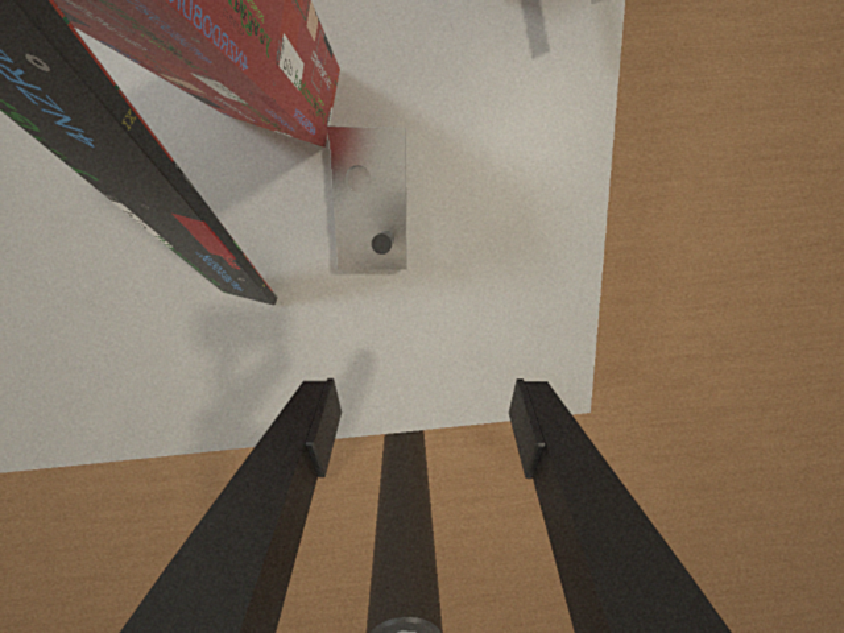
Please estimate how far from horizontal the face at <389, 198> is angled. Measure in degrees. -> 0
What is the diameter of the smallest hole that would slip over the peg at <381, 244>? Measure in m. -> 0.012
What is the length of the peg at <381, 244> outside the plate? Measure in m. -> 0.050
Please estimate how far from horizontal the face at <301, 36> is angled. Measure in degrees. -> 90
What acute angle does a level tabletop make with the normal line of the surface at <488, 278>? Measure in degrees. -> 90
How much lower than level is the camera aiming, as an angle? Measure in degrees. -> 73
